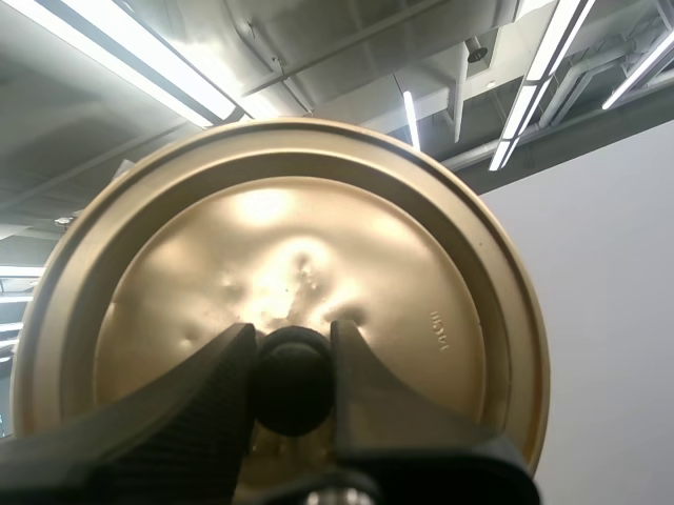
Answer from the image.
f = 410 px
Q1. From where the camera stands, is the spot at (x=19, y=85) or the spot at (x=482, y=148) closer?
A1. the spot at (x=19, y=85)

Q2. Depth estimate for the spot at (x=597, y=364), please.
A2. about 0.39 metres

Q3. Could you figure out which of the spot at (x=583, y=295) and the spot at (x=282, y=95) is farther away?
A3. the spot at (x=282, y=95)

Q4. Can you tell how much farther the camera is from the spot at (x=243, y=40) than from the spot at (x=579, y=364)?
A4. about 1.43 metres

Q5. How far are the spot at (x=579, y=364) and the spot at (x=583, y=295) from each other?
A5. about 0.07 metres

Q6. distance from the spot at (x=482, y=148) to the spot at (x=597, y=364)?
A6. about 4.14 metres

